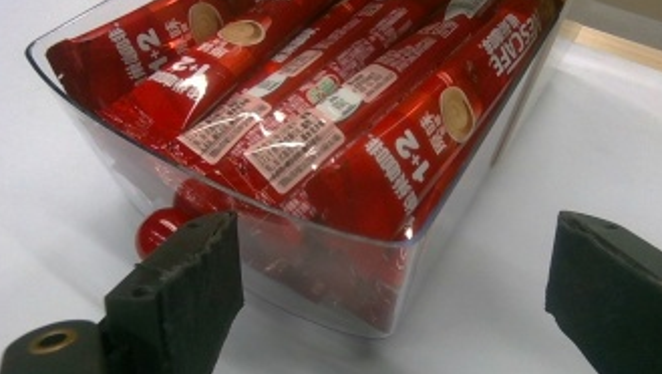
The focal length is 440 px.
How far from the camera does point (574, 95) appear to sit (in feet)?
0.86

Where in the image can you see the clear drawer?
(262, 226)

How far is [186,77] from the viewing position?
14.4 cm

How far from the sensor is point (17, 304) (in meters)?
0.15

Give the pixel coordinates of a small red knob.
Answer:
[155, 232]

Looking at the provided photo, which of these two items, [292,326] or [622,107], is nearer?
[292,326]

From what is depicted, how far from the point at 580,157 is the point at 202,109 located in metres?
0.19

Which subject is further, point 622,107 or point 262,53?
point 622,107

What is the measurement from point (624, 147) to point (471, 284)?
138 millimetres

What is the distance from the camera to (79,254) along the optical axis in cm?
16.2

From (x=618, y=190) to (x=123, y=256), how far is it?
0.22 meters

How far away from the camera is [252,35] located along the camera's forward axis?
15.8cm

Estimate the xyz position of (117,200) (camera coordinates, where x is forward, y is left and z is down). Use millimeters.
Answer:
(181, 86, 5)

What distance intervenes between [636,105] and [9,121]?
34.0 centimetres

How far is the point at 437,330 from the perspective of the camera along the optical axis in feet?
0.48

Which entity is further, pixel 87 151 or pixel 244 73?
pixel 87 151

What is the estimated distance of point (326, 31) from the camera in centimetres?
16.6

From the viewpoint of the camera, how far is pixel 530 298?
0.16 metres

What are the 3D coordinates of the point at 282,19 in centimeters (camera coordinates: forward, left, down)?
(16.4, 1.7, -6.2)
